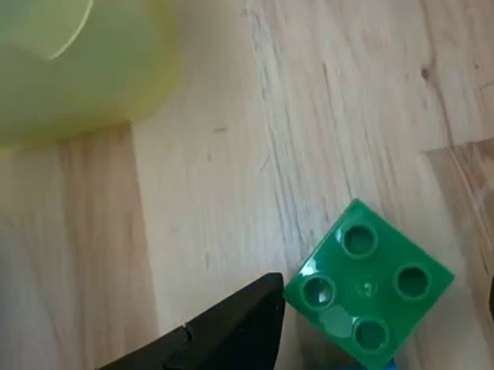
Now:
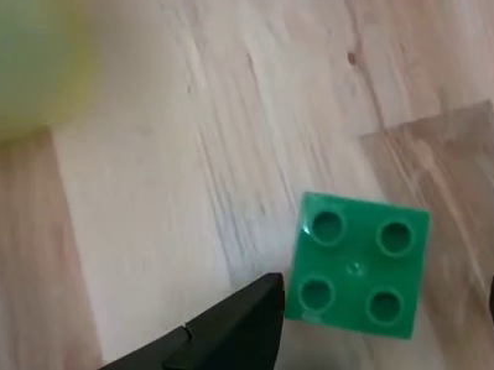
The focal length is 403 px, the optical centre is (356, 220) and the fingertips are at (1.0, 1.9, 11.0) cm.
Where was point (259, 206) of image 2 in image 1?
[323, 212]
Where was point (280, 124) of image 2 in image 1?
[350, 133]
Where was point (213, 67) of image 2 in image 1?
[289, 73]
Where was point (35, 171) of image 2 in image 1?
[113, 162]
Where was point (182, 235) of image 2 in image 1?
[246, 235]
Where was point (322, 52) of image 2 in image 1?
[396, 66]
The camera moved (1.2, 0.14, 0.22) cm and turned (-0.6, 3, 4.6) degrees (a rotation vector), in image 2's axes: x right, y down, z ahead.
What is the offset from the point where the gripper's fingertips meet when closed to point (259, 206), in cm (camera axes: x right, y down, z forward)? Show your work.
In image 1: (323, 212)
Lens distortion: small
Without the rotation = (323, 212) rotated by (0.6, -3, -4.6) degrees = (301, 211)
Disparity in x = 301 − 259 = 42 px
Pixels from centre = 301 − 356 = -55 px
Depth = (focal length × move right − pixels from centre × move ahead) ÷ disparity = (403 × 1.2 − (-55) × 0.22) ÷ 42 = (483.6 − (-12.1)) ÷ 42 = 495.7 ÷ 42 = 11.8 cm
Right of the camera = (x − centre x) × depth ÷ focal length = (259 − 356) × 11.8 ÷ 403 = -2.8 cm
Down from the camera = (y − centre y) × depth ÷ focal length = (206 − 220) × 11.8 ÷ 403 = -0.4 cm
Offset = (right, down, depth) − fingertips = (-2.8, -0.4, 11.8) − (1.0, 1.9, 11.0) = (-3.8, -2.3, 0.8) cm
Would closing now pinch that exact spot? no
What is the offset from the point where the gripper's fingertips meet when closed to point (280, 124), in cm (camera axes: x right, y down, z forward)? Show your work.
In image 1: (350, 133)
Lens distortion: small
Without the rotation = (350, 133) rotated by (0.6, -3, -4.6) degrees = (322, 130)
Disparity in x = 322 − 280 = 42 px
Pixels from centre = 322 − 356 = -34 px
Depth = (focal length × move right − pixels from centre × move ahead) ÷ disparity = (403 × 1.2 − (-34) × 0.22) ÷ 42 = (483.6 − (-7.48)) ÷ 42 = 491.08 ÷ 42 = 11.7 cm
Right of the camera = (x − centre x) × depth ÷ focal length = (280 − 356) × 11.7 ÷ 403 = -2.2 cm
Down from the camera = (y − centre y) × depth ÷ focal length = (124 − 220) × 11.7 ÷ 403 = -2.8 cm
Offset = (right, down, depth) − fingertips = (-2.2, -2.8, 11.7) − (1.0, 1.9, 11.0) = (-3.2, -4.7, 0.7) cm
Would closing now pinch that exact spot? no
